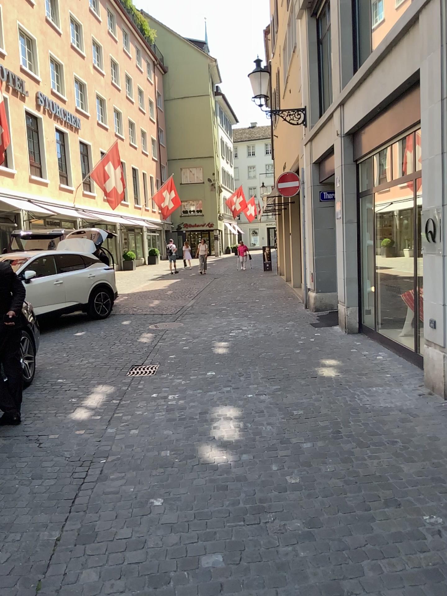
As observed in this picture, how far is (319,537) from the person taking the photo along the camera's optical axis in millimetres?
2609

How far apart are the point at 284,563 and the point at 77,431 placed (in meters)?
2.49

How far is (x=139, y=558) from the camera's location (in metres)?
2.56

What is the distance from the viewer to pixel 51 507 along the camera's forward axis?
10.2 ft

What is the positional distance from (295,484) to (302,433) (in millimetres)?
853

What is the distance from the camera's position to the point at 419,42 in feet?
14.9

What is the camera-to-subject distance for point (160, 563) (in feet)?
8.23

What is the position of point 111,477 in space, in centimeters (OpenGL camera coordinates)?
(-79, -127, -347)

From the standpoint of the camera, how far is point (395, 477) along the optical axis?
125 inches

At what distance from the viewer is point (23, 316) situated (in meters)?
4.95

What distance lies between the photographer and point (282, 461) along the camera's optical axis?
11.6 feet

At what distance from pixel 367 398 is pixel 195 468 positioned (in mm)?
1975

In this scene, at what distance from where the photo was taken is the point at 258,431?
414 centimetres

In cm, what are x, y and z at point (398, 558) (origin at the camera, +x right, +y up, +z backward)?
(84, -127, -239)

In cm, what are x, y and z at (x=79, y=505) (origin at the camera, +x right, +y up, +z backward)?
(-91, -131, -312)
